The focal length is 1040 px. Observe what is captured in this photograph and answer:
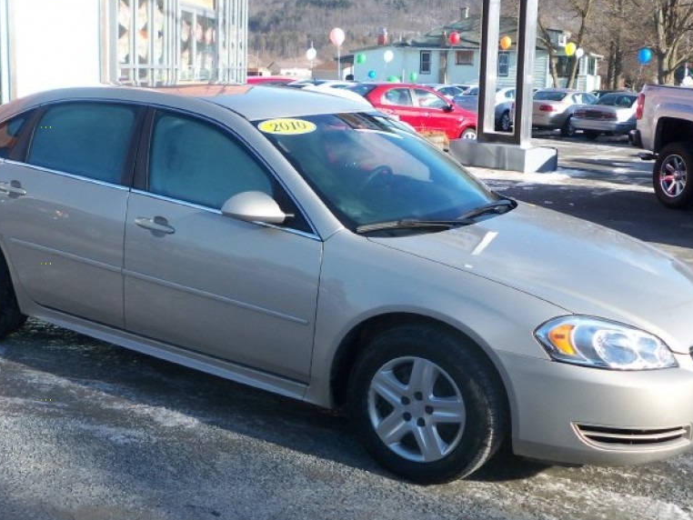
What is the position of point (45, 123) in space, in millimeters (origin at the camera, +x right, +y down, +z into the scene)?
(-1651, -749, 5677)

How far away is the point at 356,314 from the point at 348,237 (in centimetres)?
37

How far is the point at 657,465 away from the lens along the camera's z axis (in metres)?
4.60

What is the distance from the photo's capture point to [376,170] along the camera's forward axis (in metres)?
5.06

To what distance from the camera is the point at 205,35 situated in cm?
2302

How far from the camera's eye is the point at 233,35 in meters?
25.8

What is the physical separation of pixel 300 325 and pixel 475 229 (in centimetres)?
95

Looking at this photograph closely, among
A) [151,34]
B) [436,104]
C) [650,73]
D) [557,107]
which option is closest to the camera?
[151,34]

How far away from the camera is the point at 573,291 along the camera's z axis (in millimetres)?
4186

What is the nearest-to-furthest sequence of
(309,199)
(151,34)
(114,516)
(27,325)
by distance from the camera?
(114,516)
(309,199)
(27,325)
(151,34)

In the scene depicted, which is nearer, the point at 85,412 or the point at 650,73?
the point at 85,412

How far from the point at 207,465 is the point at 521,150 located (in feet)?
43.6

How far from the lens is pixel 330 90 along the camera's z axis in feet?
20.5

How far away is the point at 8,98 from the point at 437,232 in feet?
41.3

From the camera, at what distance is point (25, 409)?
194 inches

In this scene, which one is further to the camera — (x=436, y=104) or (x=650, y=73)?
(x=650, y=73)

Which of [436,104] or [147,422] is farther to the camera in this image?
[436,104]

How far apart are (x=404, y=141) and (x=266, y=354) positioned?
1.55 m

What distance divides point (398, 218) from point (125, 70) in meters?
14.2

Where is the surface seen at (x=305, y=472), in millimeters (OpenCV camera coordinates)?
(-173, 889, 4318)

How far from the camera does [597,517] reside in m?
4.03

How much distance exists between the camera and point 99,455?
4376mm

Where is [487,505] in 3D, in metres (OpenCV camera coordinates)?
(0.56, 0.97, 4.08)
